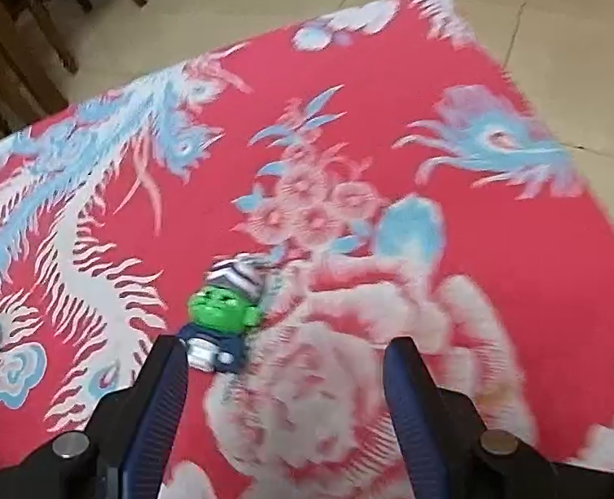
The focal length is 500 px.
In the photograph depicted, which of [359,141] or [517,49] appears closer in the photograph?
[359,141]

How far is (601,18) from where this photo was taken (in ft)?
3.40

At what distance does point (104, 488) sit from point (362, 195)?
16.8 centimetres

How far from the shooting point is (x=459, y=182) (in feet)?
0.68

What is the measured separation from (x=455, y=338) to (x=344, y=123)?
124 mm

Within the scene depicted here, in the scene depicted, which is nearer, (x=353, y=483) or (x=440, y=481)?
(x=440, y=481)

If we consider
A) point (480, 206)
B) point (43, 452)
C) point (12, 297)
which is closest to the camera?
point (43, 452)

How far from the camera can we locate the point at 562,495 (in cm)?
7.0

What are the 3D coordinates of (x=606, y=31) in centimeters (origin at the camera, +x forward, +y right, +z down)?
(100.5, 75.9, -53.2)

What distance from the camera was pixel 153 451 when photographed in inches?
3.44

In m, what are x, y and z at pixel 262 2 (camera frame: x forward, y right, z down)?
(1.402, -0.132, -0.756)

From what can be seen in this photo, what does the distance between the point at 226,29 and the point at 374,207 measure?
1.34 metres

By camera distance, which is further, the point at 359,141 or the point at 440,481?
the point at 359,141

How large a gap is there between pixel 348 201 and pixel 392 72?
0.09m

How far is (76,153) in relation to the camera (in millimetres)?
285

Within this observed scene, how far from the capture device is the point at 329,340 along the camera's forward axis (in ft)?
0.60

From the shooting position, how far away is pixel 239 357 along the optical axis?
182 millimetres

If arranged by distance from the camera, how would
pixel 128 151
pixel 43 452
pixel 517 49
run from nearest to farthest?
pixel 43 452, pixel 128 151, pixel 517 49

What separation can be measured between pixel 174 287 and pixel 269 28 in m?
1.28

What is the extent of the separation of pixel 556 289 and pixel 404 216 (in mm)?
69

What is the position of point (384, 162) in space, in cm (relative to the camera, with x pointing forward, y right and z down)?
(22.4, 3.5, -3.9)

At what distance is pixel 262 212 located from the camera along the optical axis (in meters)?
0.22

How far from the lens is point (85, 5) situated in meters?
1.75
